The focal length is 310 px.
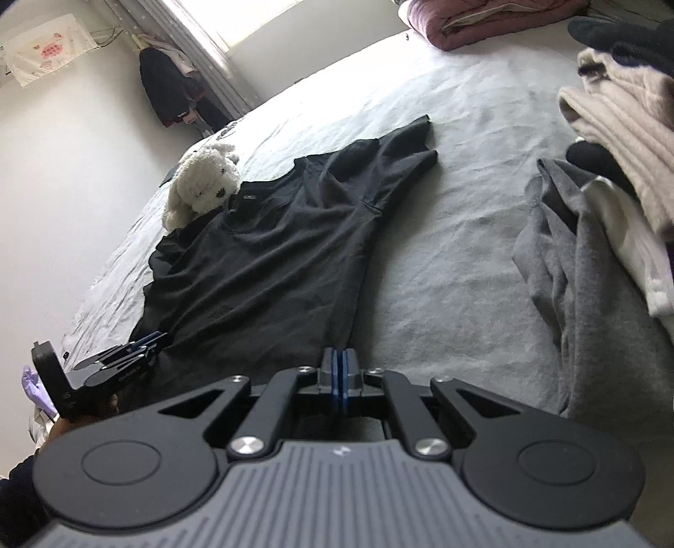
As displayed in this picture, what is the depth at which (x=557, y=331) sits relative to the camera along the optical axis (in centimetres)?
11.3

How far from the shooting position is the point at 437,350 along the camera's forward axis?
0.581ft

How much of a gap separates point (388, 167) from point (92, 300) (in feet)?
3.751

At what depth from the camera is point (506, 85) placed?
0.317 metres

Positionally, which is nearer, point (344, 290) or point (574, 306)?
point (574, 306)

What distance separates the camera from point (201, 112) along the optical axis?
7.503 ft

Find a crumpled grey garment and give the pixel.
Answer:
(565, 270)

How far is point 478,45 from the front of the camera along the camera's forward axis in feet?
1.593

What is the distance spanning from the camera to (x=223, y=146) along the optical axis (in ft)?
1.948

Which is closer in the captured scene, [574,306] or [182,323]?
[574,306]

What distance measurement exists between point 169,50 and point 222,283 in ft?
8.857

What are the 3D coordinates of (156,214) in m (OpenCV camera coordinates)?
(-0.718, -0.260, 1.065)

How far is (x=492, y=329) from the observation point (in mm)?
166

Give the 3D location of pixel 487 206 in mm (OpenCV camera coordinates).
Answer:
(117, -58, 223)

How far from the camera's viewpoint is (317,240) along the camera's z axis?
1.020 feet

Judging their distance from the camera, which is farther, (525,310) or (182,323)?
(182,323)

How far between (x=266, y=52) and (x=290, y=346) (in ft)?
8.569

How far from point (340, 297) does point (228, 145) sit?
53.3 cm
